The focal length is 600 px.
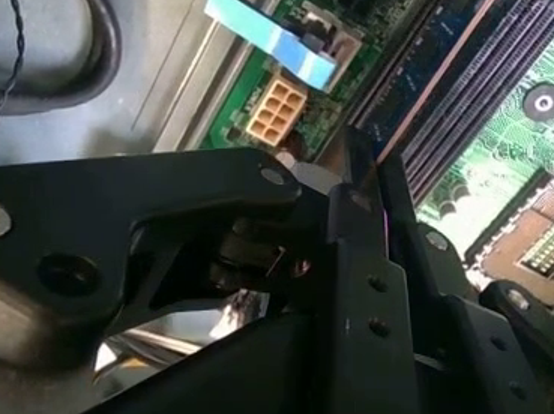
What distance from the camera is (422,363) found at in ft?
0.293

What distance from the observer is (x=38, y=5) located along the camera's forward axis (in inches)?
7.09

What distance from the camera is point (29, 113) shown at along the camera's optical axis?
190mm

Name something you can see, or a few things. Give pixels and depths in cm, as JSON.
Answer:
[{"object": "ram", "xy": [439, 50], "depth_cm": 15.3}]

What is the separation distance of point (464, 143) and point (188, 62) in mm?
87

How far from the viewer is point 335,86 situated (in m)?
0.166

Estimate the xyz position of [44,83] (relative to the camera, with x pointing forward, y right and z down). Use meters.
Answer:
(0.193, -0.073, -0.039)

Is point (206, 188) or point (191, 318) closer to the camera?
point (206, 188)

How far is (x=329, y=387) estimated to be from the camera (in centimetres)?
7.0

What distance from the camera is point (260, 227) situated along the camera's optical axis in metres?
0.109

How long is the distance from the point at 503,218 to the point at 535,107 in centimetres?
3.9

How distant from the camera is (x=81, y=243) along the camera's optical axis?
78 mm

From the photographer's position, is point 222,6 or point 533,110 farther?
point 533,110

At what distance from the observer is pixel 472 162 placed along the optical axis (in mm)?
178

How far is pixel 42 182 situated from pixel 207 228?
1.10 inches

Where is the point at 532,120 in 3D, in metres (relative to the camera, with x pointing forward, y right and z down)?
(0.169, 0.076, -0.026)

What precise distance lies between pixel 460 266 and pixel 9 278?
82 mm
